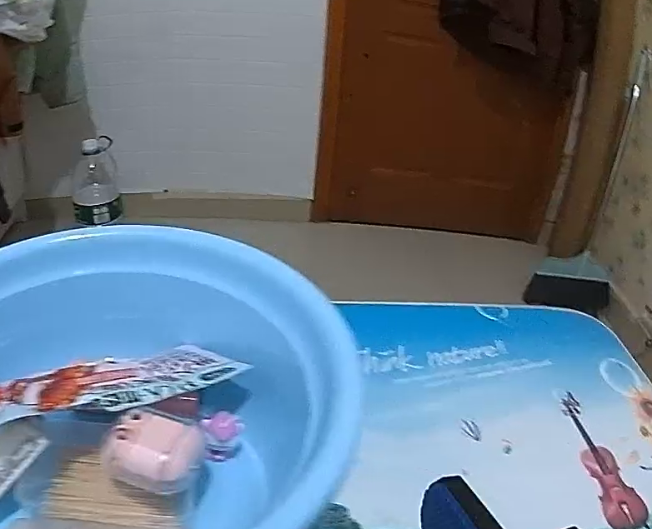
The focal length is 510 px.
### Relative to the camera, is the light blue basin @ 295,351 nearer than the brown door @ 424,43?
yep

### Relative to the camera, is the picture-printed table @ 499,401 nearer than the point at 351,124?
yep

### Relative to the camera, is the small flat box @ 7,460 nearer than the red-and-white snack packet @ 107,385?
yep

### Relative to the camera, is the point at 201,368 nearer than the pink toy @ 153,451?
nope

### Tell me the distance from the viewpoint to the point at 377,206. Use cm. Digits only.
179.8

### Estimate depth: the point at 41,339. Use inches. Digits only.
11.6

